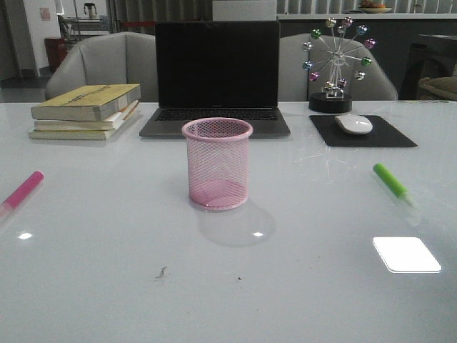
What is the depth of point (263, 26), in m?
0.848
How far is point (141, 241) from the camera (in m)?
0.395
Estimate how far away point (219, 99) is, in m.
0.884
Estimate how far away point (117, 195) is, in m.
0.495
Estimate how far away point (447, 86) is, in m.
1.562
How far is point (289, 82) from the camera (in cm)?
112.3
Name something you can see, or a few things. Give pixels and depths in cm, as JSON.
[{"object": "pink highlighter pen", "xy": [36, 177], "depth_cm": 51.3}, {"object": "grey laptop", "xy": [221, 68], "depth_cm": 86.4}, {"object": "middle white book", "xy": [108, 123], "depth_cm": 69.7}, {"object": "pink mesh pen holder", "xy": [218, 146], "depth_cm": 41.3}, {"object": "ferris wheel desk toy", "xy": [330, 98], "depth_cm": 87.5}, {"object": "olive cushion seat", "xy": [445, 87], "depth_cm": 156.1}]
